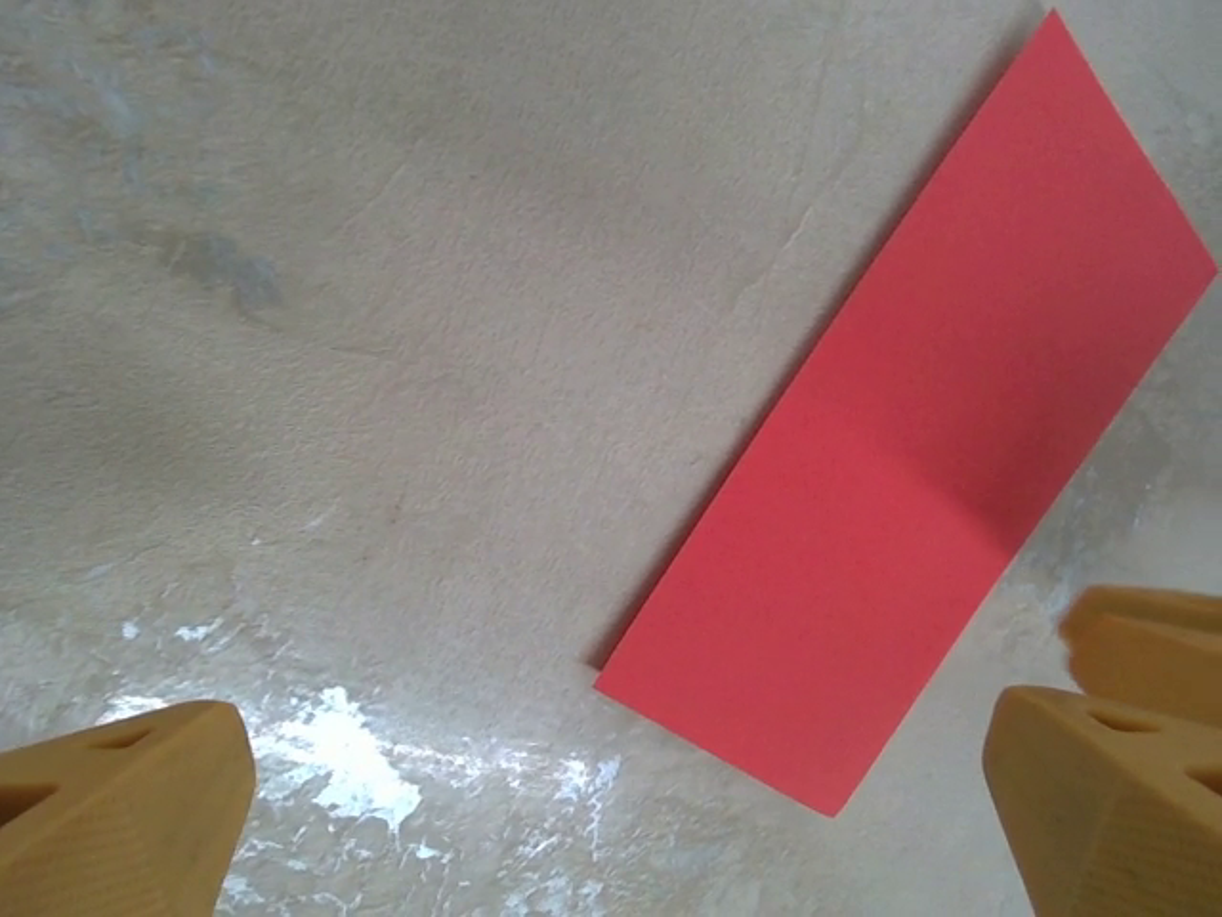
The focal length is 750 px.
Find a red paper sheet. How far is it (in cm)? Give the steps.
Position in the image: (1045, 266)
Opposite edges: (706, 750), (1133, 140)
Size in the image = √((1133 - 706)² + (750 - 140)²) = 745 px
Actual size ≈ 21.2 cm
Depth = focal length · actual size / size in the image = 750 · 21.2 / 745 = 21.3 cm
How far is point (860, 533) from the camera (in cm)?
19.4
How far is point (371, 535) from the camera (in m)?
0.141
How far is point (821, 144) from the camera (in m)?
0.167
